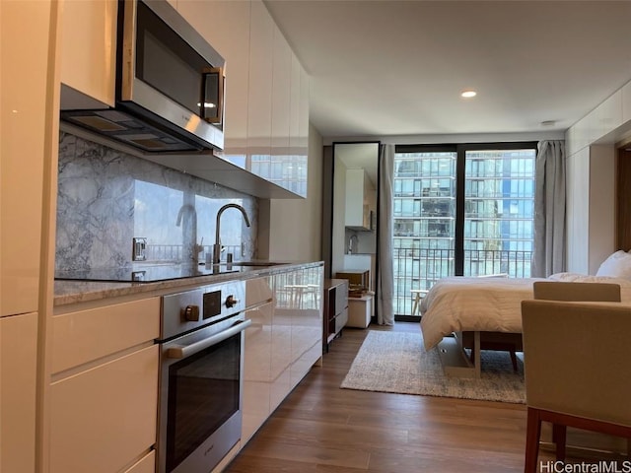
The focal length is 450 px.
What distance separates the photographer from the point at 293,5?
2715 mm

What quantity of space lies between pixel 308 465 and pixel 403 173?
4806 mm

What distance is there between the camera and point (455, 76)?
3812 millimetres

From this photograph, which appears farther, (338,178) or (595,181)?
(338,178)

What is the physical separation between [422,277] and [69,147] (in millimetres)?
5318

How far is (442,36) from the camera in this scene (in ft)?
10.2

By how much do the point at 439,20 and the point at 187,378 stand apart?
263 centimetres

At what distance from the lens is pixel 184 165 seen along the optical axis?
238 centimetres

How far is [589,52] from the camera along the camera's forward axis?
3295 mm

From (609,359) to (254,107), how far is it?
2.12 meters

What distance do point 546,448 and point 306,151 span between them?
282 cm

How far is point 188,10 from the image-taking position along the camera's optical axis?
5.97 ft

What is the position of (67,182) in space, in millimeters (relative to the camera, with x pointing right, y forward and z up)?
(-947, 1699, 205)

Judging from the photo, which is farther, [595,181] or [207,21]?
[595,181]

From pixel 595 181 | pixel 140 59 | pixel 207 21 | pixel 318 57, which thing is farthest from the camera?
pixel 595 181

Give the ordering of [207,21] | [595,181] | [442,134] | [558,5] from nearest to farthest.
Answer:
[207,21] → [558,5] → [595,181] → [442,134]

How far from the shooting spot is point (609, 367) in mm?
1615

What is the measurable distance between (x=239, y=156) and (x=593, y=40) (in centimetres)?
262

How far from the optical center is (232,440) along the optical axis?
6.29 ft

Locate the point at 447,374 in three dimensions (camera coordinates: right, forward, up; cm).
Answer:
(107, 363, -113)

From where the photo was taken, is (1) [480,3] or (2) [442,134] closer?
(1) [480,3]

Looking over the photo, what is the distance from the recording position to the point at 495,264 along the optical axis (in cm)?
602

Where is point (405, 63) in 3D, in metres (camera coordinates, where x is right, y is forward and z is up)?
(0.72, 3.56, 1.38)
